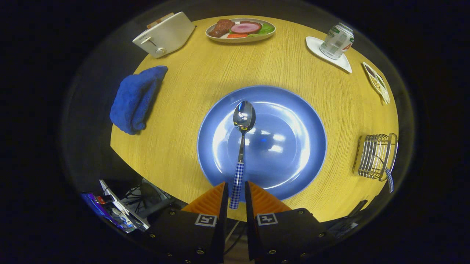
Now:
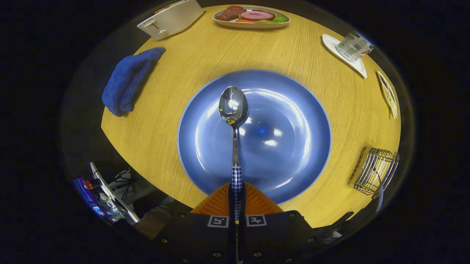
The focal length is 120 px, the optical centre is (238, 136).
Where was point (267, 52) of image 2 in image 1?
[260, 67]
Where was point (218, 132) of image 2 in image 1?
[230, 141]
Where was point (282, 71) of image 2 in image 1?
[276, 83]
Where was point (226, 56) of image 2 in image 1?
[226, 74]
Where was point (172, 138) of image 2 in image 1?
[188, 150]
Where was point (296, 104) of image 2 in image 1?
[292, 111]
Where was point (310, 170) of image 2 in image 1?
[312, 164]
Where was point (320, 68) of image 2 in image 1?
[309, 74]
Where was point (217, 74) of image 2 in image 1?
[221, 91]
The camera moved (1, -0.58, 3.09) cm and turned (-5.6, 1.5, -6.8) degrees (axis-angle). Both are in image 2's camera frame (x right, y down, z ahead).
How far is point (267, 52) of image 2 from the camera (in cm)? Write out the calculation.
Match in image 1: (260, 67)
Lens distortion: too large to triangulate
Depth by eye ≈ 15.9 cm
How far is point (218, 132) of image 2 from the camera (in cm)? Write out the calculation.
Match in image 1: (230, 141)
Lens distortion: small
Corrected for the turn = (230, 141) rotated by (5.6, -1.5, 6.8) degrees = (227, 128)
Parallax in x = 227 - 218 = 9 px, too small to triangulate
Depth by eye ≈ 16.4 cm
